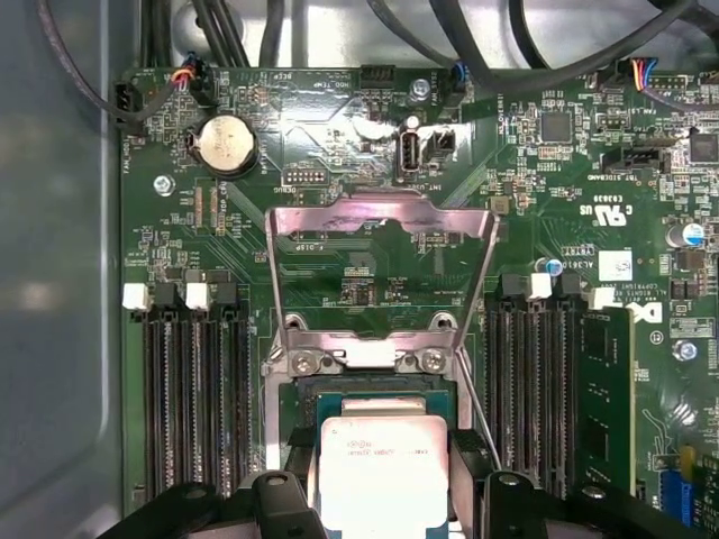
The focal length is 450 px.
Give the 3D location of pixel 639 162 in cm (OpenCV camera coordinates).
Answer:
(10.5, -4.2, 16.5)

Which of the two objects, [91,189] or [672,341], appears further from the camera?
[672,341]

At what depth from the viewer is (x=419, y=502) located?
14.3 centimetres

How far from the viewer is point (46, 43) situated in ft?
0.424

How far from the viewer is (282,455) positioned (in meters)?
0.166

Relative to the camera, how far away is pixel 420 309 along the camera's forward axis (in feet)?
0.552

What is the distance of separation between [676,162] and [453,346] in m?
0.114

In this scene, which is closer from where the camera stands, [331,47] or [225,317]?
[225,317]

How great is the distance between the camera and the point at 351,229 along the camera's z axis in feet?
0.558

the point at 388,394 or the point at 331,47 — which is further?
the point at 331,47

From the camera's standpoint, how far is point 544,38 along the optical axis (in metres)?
0.185

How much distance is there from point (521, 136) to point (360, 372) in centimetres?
10.9

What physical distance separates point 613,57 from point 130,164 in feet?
0.602

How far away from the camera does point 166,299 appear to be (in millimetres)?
149

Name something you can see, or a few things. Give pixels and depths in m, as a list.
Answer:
- cpu [383,467]: 0.142 m

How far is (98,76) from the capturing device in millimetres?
155

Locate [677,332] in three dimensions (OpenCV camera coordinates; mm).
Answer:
(124, 23, 171)

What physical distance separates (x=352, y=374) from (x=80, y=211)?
0.107m
